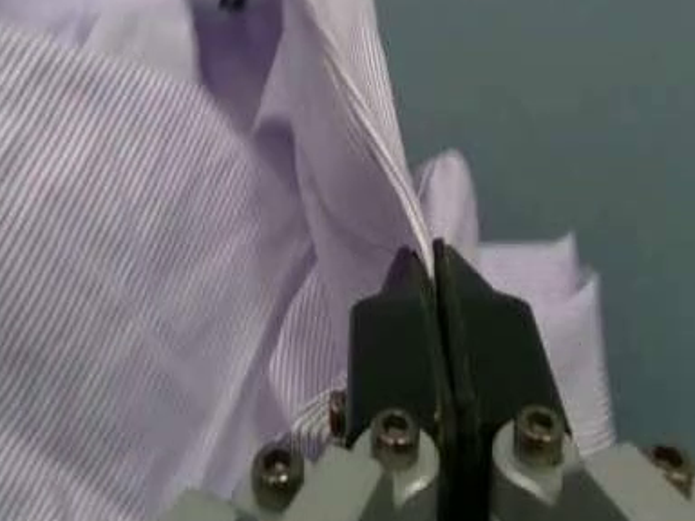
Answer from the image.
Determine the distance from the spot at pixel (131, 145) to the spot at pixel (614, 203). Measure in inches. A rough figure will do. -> Somewhere around 14 inches.
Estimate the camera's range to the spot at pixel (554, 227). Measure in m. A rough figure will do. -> Approximately 0.45 metres.
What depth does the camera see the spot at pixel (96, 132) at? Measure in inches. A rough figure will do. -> Looks like 8 inches.
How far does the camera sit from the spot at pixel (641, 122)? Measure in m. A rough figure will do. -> Approximately 0.42 metres.
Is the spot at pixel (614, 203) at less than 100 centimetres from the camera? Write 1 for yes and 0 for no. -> 1
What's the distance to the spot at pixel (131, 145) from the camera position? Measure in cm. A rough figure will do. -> Estimated at 21 centimetres.
